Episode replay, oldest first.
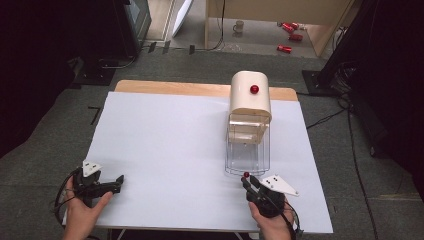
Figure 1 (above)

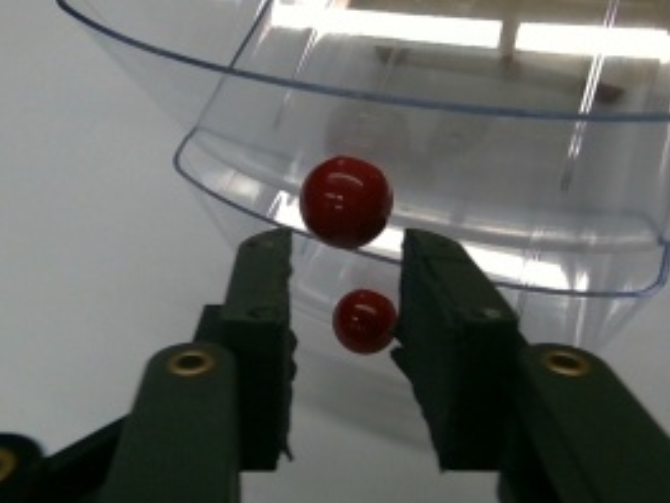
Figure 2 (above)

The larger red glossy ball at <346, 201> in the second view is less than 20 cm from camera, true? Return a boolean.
True
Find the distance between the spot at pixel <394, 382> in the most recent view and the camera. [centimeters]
17.2 cm
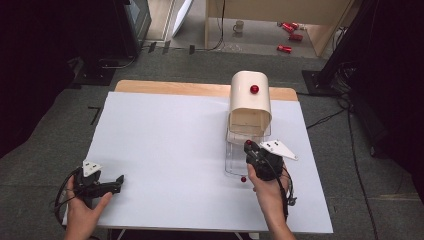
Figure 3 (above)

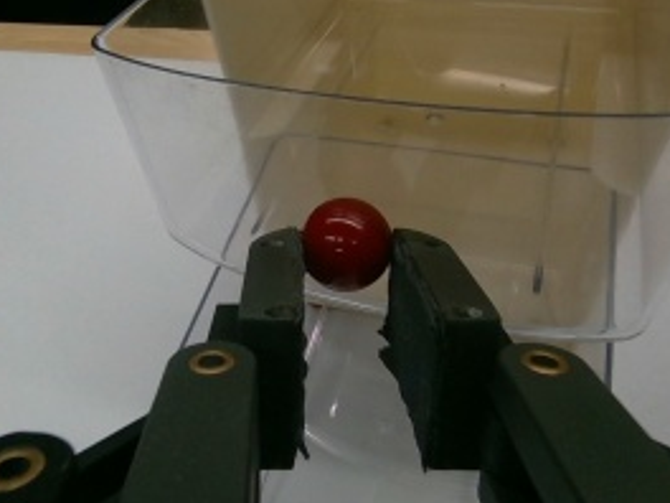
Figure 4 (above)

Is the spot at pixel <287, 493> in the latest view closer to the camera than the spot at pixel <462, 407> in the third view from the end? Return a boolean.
False
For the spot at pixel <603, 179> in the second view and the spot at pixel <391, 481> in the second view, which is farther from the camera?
The spot at pixel <603, 179> in the second view
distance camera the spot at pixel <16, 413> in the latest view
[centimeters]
24.0 cm
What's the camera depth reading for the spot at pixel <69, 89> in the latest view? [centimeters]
42.8 cm
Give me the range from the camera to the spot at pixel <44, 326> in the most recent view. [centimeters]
27.1 cm
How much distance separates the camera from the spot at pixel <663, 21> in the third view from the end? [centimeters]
25.7 cm
